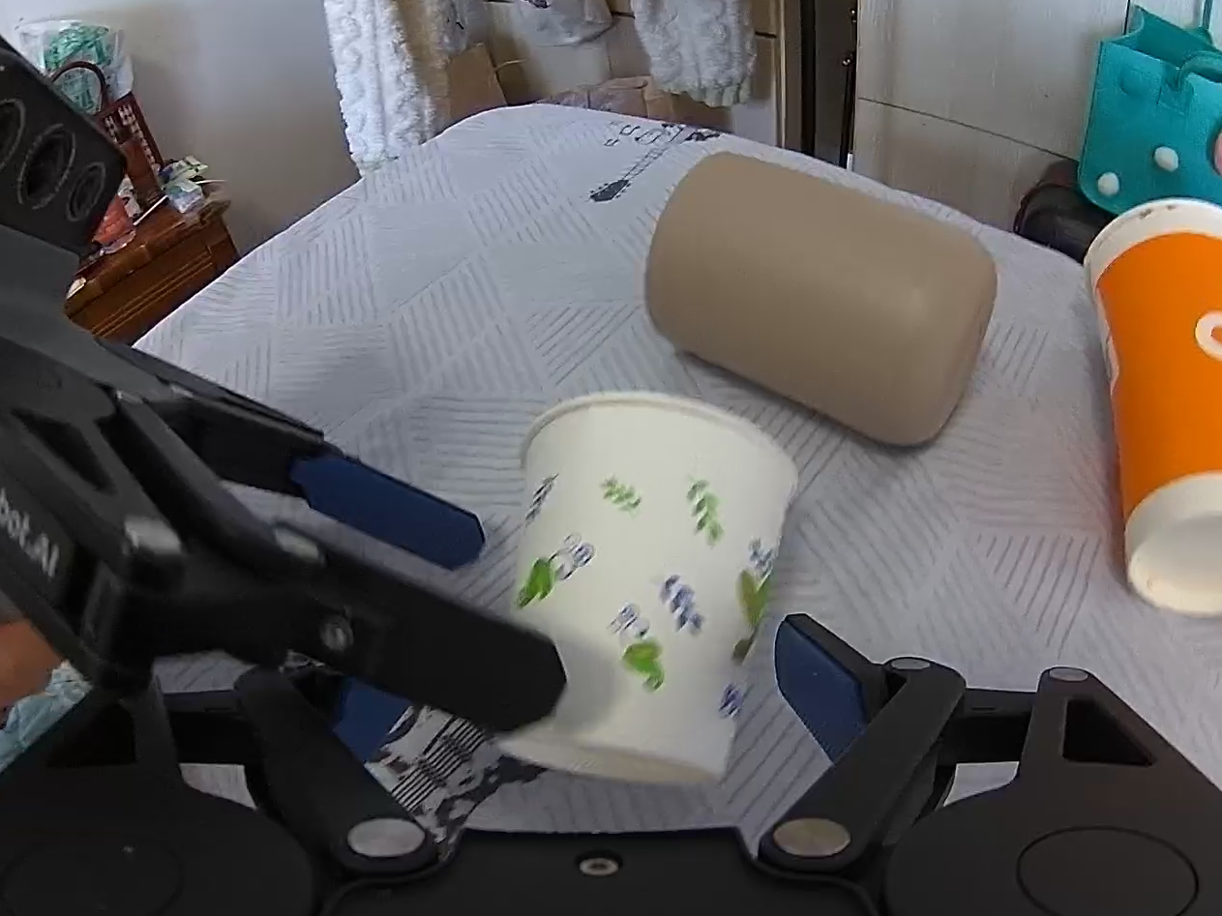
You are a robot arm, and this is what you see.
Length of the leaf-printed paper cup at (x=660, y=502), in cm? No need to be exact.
About 8 cm, I think.
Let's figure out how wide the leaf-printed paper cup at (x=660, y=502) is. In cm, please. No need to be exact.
Best guess: 5 cm.
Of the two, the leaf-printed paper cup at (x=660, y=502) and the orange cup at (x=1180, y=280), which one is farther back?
I think the orange cup.
